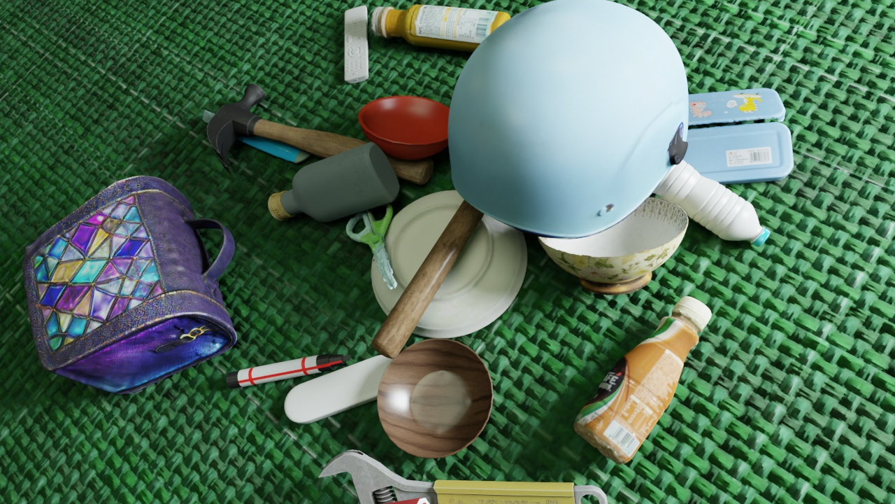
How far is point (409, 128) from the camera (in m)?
0.76
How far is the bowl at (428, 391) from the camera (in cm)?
65.1
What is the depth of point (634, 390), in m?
0.57
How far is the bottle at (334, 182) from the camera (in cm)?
76.5
